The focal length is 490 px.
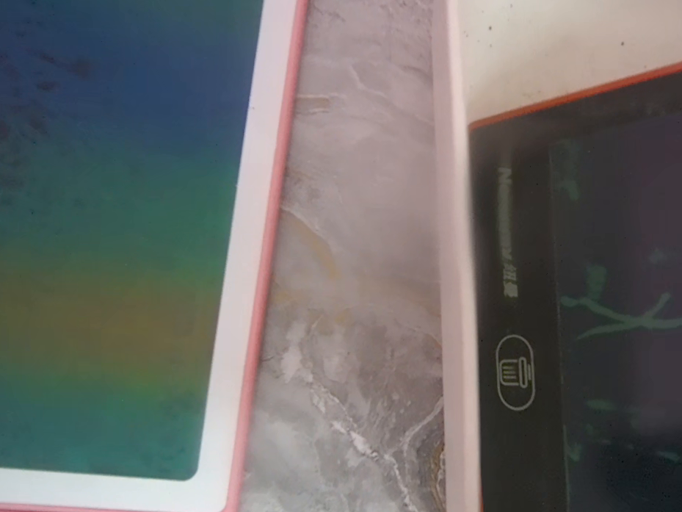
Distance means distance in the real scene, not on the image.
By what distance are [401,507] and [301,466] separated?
0.033 meters

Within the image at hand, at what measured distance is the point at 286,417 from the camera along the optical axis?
155 millimetres

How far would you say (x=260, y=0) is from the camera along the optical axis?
0.166 m

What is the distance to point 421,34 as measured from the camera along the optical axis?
16.5 centimetres

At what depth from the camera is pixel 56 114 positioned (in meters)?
0.166

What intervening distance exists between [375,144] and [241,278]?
2.19 inches

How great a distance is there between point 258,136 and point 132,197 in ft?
0.124

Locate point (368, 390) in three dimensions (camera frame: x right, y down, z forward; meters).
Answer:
(0.009, 0.039, 0.154)

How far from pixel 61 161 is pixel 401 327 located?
102 mm

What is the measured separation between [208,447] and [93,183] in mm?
76

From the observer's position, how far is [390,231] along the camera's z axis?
0.159 meters

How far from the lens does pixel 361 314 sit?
15.7 centimetres

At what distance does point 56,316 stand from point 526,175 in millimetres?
137

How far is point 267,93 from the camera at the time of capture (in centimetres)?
16.2

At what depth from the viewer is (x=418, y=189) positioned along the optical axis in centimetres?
15.9

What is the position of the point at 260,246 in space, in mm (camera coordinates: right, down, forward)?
(-21, -2, 157)

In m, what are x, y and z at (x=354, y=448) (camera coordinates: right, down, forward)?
(0.005, 0.056, 0.152)

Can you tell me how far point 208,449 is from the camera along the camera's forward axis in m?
0.151
